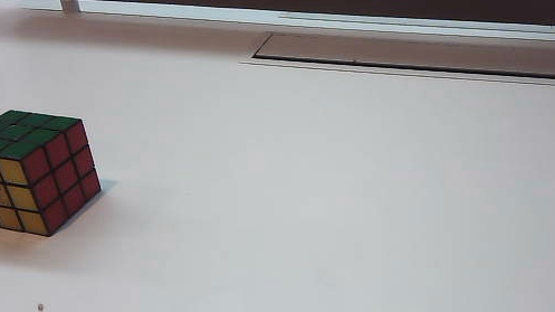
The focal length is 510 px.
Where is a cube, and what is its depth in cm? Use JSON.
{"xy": [29, 175], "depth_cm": 30.6}
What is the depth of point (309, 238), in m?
0.331
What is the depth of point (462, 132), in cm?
45.4
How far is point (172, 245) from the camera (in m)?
0.324
